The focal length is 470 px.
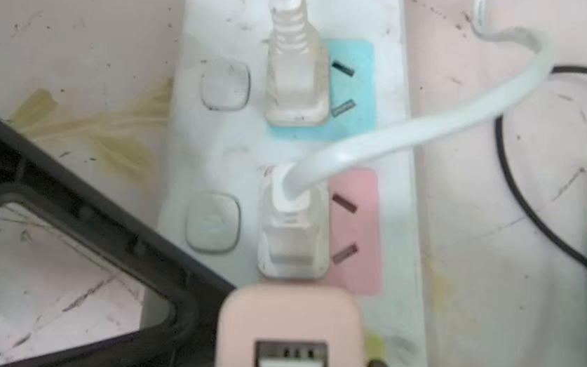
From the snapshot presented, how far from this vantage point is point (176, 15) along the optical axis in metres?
0.19

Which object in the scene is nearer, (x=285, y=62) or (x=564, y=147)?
(x=285, y=62)

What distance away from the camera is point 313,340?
88mm

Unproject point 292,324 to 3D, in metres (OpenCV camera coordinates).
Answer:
(0.000, 0.023, 0.088)

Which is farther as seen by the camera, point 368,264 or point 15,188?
point 368,264

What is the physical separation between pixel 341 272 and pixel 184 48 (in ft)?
0.29

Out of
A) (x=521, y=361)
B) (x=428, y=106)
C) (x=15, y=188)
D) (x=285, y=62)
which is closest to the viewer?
(x=15, y=188)

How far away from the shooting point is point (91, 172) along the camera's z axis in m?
0.18

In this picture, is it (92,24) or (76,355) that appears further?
(92,24)

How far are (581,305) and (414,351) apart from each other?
65 mm

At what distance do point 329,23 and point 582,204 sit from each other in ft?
0.35

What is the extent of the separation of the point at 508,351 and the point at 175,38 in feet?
0.53

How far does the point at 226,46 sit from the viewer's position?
0.16m

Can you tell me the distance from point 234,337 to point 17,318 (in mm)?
115

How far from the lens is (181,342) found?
0.392 ft

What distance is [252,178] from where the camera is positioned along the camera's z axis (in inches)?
5.93

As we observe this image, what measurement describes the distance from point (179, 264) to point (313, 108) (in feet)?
0.20

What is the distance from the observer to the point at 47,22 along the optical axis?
0.19 meters

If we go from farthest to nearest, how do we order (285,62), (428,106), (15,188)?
(428,106) → (285,62) → (15,188)

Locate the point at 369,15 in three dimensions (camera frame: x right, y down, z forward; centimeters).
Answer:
(2.7, -5.7, 16.5)

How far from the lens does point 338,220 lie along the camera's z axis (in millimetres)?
139

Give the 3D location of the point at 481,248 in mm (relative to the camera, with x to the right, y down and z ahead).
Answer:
(64, 19, 165)

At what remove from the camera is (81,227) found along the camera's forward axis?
0.10 meters
